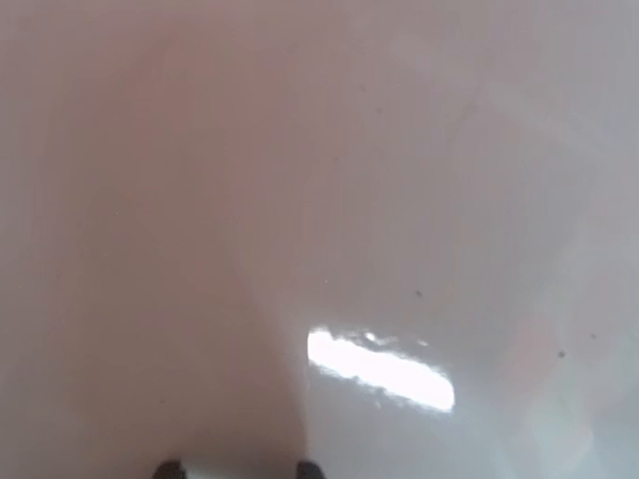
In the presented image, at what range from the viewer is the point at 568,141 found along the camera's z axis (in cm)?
9.0

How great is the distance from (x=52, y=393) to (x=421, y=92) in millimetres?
67

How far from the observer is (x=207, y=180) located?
3.24 inches

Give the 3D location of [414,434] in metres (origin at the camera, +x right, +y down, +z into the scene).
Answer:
(0.014, 0.029, 0.108)

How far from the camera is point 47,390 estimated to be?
0.09m

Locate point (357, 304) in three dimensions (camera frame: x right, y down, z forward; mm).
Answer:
(5, 8, 95)

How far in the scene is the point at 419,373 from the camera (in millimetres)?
103

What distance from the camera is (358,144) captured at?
3.31 inches

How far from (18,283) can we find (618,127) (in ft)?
0.28

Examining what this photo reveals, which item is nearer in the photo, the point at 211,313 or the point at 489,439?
the point at 211,313

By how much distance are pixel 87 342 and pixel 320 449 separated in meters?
0.04

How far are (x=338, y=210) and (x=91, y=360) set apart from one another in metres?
0.04

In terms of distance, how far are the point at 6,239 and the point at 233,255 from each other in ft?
0.10

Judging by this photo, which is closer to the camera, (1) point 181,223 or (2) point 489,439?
(1) point 181,223

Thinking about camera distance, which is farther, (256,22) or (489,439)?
(489,439)

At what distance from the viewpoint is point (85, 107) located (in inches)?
2.93

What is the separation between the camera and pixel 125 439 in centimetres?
9.8

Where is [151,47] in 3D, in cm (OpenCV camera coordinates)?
(-2.1, -2.3, 7.3)

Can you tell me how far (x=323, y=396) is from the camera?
0.10m

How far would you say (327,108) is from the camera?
8.1 cm

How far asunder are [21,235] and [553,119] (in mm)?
74
